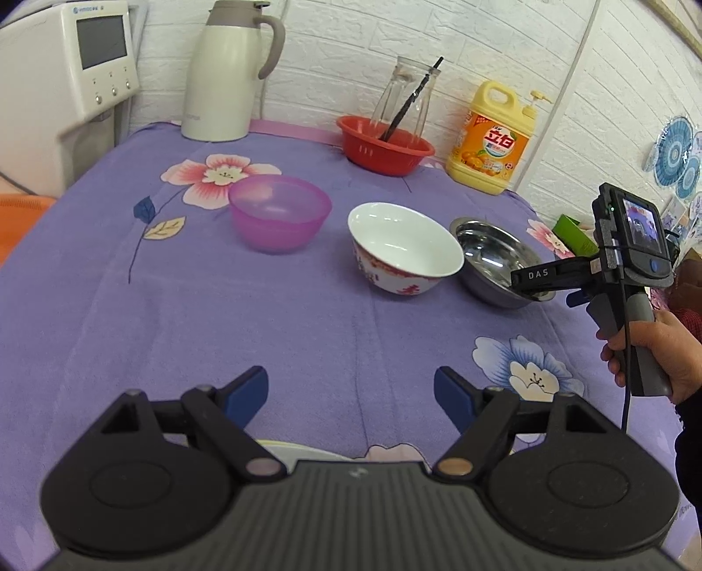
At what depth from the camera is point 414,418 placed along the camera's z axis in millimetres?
218

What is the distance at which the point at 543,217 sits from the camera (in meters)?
0.876

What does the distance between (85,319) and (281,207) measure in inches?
9.17

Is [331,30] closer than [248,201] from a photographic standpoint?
No

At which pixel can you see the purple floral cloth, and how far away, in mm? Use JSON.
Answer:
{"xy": [220, 316], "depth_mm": 231}

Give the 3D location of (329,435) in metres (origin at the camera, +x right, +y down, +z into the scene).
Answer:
(-0.021, 0.090, 0.192)

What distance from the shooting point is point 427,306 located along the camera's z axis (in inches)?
12.27

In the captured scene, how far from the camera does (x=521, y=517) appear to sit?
42 mm

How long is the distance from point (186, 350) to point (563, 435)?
219 millimetres

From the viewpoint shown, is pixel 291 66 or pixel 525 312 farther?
pixel 291 66

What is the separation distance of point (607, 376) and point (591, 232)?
2.279 feet

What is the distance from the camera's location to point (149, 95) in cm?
48.1

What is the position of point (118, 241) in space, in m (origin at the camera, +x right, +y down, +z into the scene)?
(-0.234, -0.048, 0.248)

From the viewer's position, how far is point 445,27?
49.2 centimetres

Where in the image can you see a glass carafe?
(406,97)

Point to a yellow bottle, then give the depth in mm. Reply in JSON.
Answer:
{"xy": [494, 141], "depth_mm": 578}

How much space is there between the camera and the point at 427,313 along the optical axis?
0.305m

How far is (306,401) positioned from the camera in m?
0.205

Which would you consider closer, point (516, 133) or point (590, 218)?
point (516, 133)

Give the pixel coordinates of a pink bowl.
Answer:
(279,212)

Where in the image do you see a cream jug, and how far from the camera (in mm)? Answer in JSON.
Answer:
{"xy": [228, 70], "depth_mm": 402}

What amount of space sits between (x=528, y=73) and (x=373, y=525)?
851mm

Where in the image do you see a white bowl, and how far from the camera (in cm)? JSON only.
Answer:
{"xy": [406, 247], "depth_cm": 34.3}
